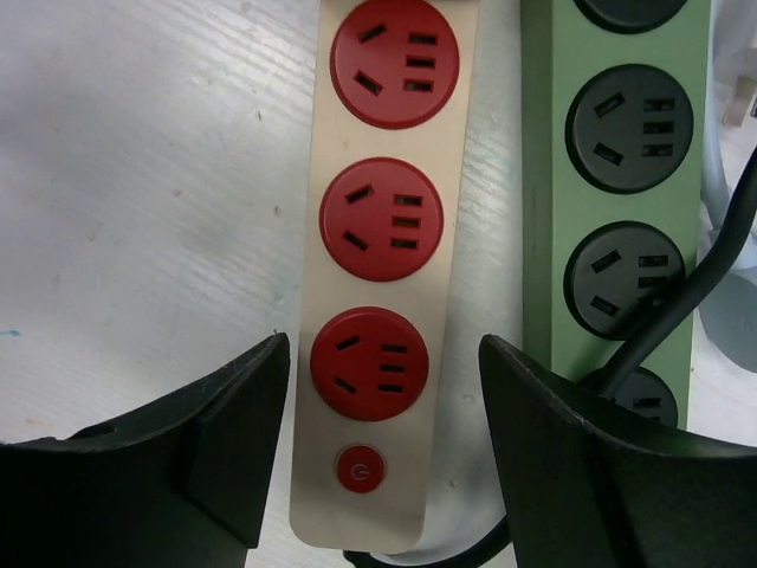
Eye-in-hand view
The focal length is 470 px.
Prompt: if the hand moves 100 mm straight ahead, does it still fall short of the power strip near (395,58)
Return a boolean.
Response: false

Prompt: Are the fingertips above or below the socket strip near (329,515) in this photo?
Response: above

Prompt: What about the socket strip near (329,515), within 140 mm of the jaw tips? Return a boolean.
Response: true

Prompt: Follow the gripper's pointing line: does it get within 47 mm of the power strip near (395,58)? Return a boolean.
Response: false

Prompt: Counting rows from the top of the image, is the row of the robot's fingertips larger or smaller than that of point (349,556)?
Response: smaller

